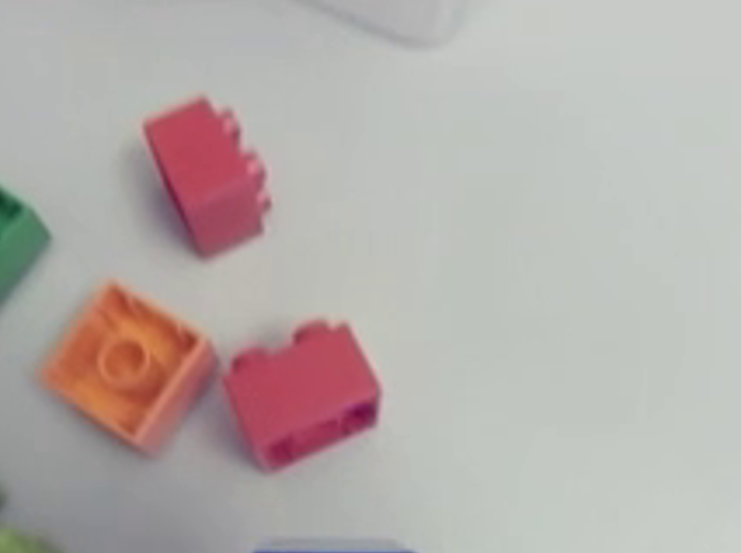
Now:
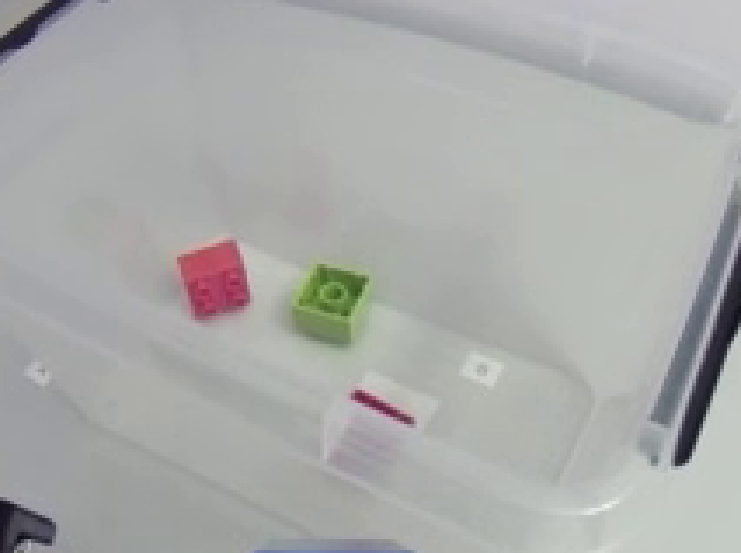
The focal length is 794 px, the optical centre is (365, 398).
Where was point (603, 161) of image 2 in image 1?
out of view
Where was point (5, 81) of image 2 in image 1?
out of view
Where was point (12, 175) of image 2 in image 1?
out of view
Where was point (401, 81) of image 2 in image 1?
out of view
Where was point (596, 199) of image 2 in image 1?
out of view
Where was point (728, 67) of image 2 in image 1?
out of view
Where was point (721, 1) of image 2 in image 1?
out of view
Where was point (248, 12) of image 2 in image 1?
out of view
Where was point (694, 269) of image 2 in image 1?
out of view
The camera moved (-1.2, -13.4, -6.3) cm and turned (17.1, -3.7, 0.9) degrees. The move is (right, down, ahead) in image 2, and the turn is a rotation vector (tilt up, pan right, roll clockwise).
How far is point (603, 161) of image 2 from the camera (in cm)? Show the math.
Match in image 1: out of view, so can't triangulate
Estimated depth ≈ 28.3 cm
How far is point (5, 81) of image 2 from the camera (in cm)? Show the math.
Match in image 1: out of view, so can't triangulate
Estimated depth ≈ 28.1 cm
